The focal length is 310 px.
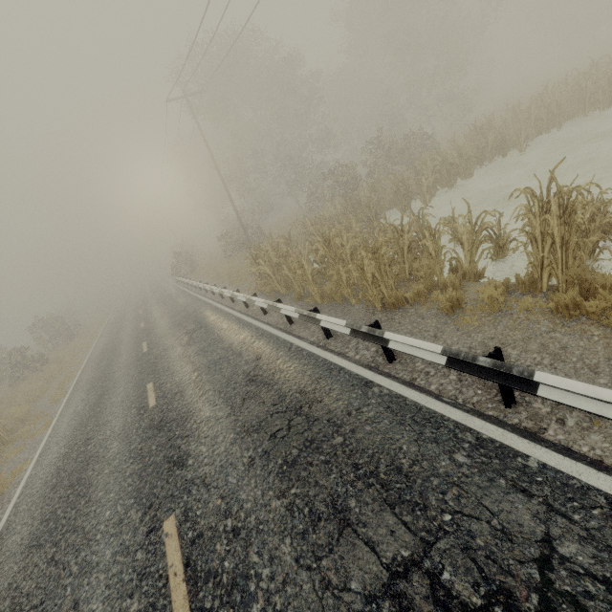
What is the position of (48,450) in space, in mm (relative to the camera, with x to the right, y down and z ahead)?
(-7455, 4191, 8852)

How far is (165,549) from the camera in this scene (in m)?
3.95

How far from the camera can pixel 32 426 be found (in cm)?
1204

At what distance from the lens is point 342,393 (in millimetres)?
5090

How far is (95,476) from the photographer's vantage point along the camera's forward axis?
6.30 meters

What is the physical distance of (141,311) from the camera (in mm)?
24156

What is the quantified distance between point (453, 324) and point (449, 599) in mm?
4078

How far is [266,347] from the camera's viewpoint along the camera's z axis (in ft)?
26.2

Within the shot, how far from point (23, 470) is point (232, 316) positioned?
7.50 meters

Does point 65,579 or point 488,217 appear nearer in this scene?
point 65,579

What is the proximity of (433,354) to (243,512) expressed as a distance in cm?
318

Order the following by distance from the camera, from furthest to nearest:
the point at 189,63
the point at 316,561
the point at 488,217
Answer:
the point at 189,63 → the point at 488,217 → the point at 316,561

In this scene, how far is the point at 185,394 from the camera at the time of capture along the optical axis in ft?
25.0

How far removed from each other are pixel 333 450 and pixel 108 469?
5.10 m

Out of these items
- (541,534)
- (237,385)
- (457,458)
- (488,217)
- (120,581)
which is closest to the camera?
(541,534)

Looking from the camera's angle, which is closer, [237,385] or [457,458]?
[457,458]

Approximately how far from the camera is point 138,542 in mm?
4266

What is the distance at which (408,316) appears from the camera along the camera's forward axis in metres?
6.50

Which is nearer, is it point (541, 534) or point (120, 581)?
point (541, 534)

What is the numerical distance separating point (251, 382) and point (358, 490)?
3.73 metres

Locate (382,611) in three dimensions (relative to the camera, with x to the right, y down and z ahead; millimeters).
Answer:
(620, 2492, 2496)

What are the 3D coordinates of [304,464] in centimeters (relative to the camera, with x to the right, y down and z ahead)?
(-2, 214, 414)
